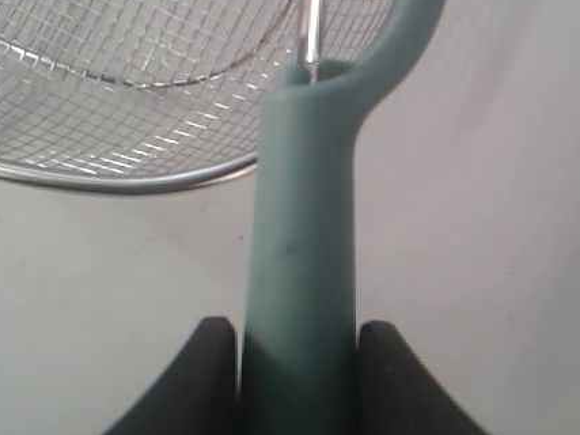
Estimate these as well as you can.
Taking depth into account, what's the distance between the surface at 94,324 and the surface at 465,207? Report lengths in mm. Just the number.
Answer:
160
Which is closer to where the photo was taken from, the peeler @ 298,237 or the surface at 550,140?
Answer:
peeler @ 298,237
Tell me if the surface at 395,426 is beyond 37 millimetres from the camera. (Y/N)
Answer:
Y
Depth-wise, how much farther is the surface at 94,324 than the surface at 136,178? Report lengths in mm. Just the number.
Answer:
54
Give the 3D distance separating the peeler @ 298,237 and the surface at 550,140. Report lengths in mm. Just the number.
Answer:
186
